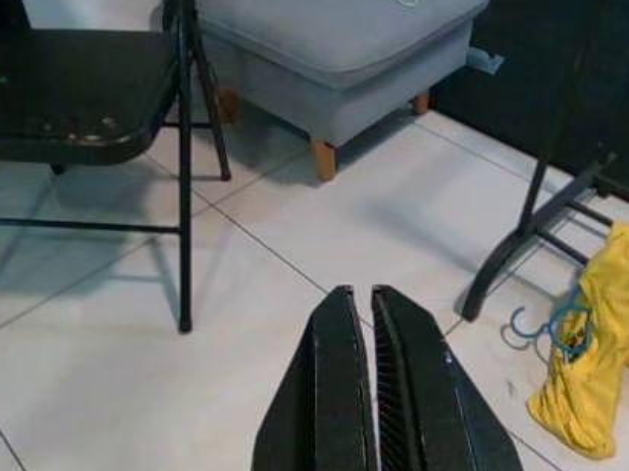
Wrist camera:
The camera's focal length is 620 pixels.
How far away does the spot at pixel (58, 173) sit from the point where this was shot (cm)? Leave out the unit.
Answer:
135.6
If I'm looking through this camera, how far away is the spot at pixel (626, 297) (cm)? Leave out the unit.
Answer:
96.1
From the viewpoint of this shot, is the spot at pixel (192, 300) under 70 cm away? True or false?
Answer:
False
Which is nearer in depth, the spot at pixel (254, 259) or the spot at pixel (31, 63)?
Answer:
spot at pixel (31, 63)
